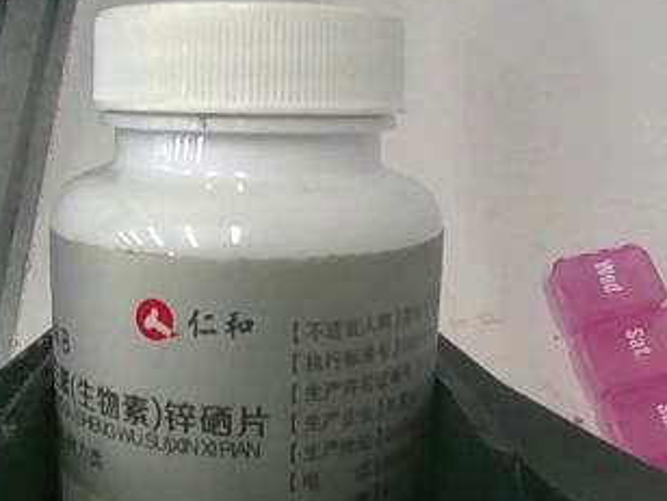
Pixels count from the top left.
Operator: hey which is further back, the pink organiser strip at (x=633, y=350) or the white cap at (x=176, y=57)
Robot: pink organiser strip
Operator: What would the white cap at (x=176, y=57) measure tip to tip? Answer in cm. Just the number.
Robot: 3.6
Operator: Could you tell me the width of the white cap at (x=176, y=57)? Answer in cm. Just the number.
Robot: 1.2
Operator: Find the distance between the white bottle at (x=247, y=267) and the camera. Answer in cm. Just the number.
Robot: 8.8
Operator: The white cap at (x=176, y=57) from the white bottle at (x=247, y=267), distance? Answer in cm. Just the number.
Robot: 2.4
